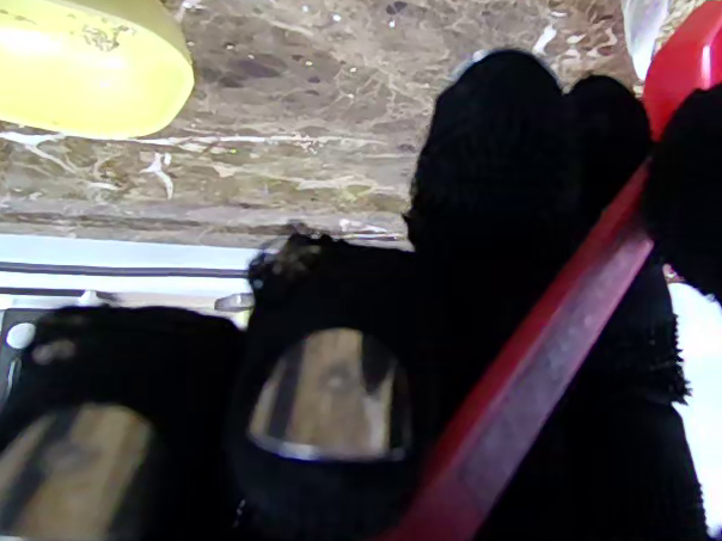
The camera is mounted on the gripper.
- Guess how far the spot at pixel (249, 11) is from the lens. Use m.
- 0.27 m.
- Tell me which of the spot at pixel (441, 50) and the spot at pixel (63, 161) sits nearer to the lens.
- The spot at pixel (441, 50).
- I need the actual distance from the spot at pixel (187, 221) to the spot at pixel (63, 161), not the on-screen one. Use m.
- 0.11 m.
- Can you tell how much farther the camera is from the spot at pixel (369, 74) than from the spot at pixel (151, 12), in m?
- 0.08 m.
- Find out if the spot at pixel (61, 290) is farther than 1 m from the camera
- No.
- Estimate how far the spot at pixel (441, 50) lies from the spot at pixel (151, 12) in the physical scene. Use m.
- 0.12 m.
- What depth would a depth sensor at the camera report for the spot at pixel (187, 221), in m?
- 0.51 m.
